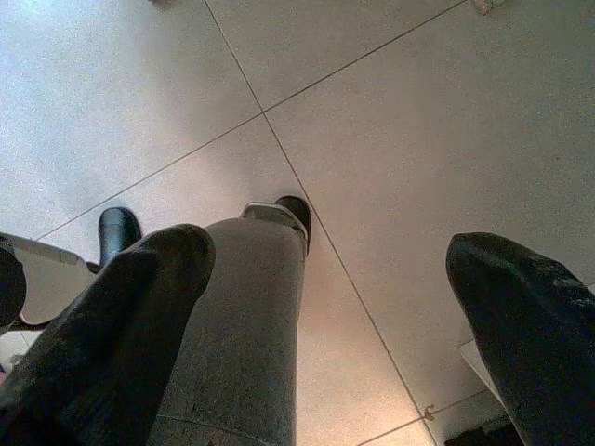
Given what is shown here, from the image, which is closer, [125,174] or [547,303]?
[547,303]

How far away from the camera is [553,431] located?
0.214ft

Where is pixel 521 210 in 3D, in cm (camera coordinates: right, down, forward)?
(35.7, -1.4, 60.5)

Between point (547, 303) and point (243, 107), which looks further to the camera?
point (243, 107)

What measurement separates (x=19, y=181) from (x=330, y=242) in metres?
0.52

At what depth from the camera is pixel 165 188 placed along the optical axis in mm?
614

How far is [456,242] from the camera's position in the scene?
0.324 ft

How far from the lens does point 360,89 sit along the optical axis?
58.9 cm

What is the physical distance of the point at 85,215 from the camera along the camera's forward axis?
0.62m

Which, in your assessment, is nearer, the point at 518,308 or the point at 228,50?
the point at 518,308

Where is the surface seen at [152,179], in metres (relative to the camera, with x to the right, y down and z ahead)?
(-0.237, -0.064, 0.614)

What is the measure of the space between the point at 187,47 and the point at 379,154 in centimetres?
34.5

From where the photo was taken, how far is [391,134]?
59.5 cm

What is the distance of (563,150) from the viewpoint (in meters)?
0.59

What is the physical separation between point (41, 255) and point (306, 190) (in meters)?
0.37

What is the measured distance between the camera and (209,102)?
599mm

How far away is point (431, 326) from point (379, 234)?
0.592 ft

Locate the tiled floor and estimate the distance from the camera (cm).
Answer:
(390, 121), 59.3 cm
